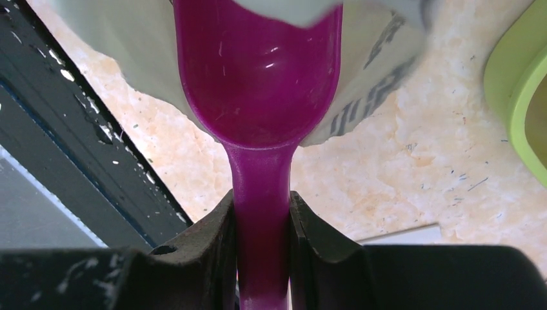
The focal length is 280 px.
Prompt: Depth-wise, how much farther is point (124,155) than point (257,90)? Round it. Use a full sentence.
Response: Point (124,155) is farther from the camera than point (257,90) by 20 centimetres.

Prompt: What's the distance to point (114,67) from the camera position? Round it. Use a full sentence.
Response: Looking through the camera, point (114,67) is about 25 centimetres away.

Prompt: Is point (261,99) nearer the camera than point (509,81) is?
Response: Yes.

Prompt: Tell me the distance from the camera to point (75,217). Round it. Use a full sentence.
Response: The z-distance from the camera to point (75,217) is 34 centimetres.

Prompt: What's the z-distance of point (455,52) from the camera? Round it. Use a full sentence.
Response: The picture puts point (455,52) at a depth of 24 centimetres.

